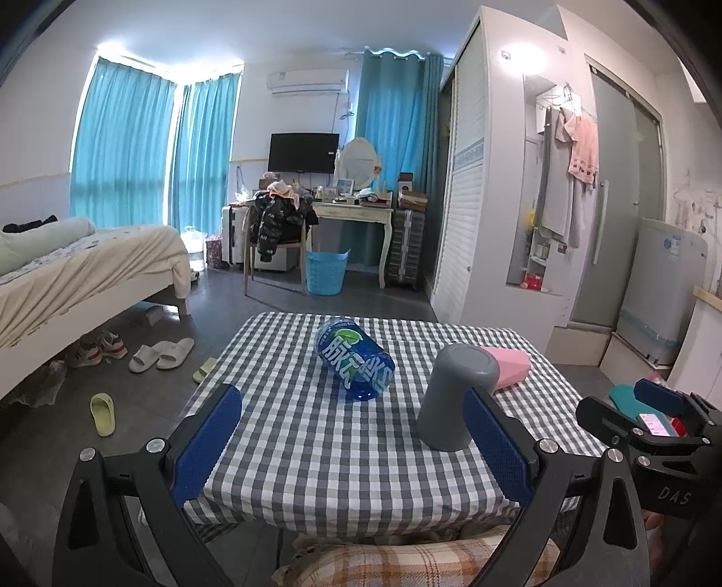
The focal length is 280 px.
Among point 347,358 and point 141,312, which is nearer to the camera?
point 347,358

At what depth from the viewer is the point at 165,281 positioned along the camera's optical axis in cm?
134.7

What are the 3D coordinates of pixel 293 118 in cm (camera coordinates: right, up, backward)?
(-60.4, 201.8, -238.7)

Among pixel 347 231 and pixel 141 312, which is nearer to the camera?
pixel 141 312

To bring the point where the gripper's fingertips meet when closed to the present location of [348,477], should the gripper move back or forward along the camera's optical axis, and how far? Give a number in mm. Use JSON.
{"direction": "forward", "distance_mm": 93}

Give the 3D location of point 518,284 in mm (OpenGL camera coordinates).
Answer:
(865, 132, -1247)

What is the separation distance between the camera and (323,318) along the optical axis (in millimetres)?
540

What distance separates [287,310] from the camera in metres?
1.864

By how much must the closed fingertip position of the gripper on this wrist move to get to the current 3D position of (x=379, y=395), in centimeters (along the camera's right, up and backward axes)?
(3.7, -7.6, -21.4)

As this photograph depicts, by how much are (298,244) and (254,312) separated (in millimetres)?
601

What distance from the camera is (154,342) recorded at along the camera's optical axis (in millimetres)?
1257

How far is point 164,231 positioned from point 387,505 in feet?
5.429

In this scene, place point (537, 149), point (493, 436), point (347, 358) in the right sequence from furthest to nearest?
1. point (537, 149)
2. point (347, 358)
3. point (493, 436)

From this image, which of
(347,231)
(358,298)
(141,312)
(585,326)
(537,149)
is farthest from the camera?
(347,231)

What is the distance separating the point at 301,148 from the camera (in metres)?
2.466

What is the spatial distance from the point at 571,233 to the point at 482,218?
51.2cm

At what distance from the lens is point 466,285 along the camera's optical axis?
1295mm

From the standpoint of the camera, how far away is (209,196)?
2913 millimetres

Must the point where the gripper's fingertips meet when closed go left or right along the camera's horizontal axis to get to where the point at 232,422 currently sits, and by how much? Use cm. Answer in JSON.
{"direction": "left", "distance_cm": 4.8}

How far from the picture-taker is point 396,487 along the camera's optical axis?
0.703 feet

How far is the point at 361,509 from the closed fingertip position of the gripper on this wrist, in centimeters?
14.8

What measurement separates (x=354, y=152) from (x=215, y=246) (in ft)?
5.655

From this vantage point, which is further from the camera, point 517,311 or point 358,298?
point 358,298

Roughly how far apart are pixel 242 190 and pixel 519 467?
10.731ft

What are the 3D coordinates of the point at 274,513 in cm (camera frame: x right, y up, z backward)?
(-6.6, -17.8, -18.8)

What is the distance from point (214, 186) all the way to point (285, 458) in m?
3.490

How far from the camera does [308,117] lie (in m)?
2.368
